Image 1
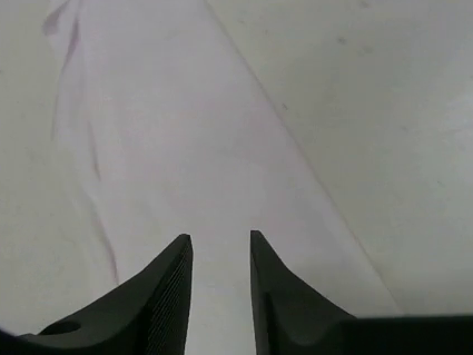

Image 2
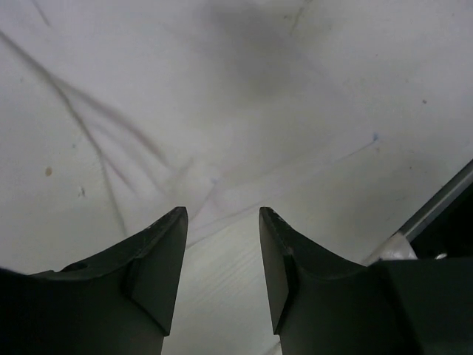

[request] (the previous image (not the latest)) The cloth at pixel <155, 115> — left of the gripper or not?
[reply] Yes.
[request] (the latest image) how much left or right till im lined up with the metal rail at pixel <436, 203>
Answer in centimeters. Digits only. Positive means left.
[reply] -21.7
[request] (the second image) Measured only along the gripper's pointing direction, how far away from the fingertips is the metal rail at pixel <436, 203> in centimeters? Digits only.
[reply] 8.8
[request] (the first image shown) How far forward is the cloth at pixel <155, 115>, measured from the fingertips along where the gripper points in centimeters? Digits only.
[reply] 13.7
